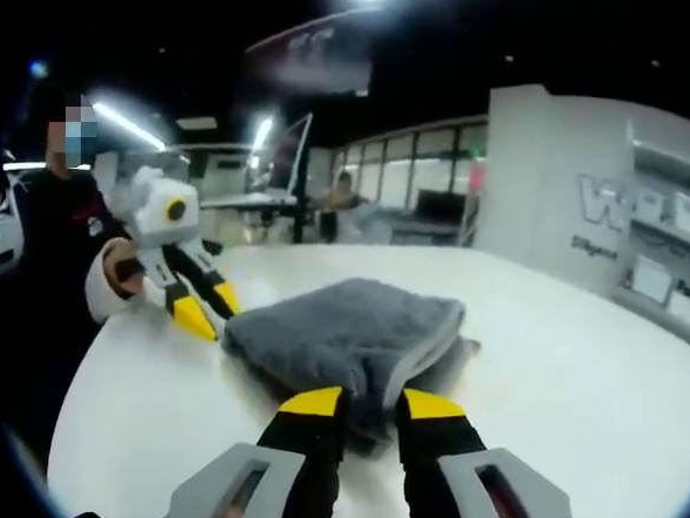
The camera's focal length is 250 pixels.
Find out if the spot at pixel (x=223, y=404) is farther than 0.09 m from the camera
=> Yes
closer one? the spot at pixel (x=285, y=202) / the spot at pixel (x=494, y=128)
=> The spot at pixel (x=285, y=202)
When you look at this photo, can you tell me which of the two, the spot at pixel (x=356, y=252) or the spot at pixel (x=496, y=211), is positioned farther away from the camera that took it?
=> The spot at pixel (x=496, y=211)
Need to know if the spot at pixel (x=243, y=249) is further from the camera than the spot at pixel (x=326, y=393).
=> Yes
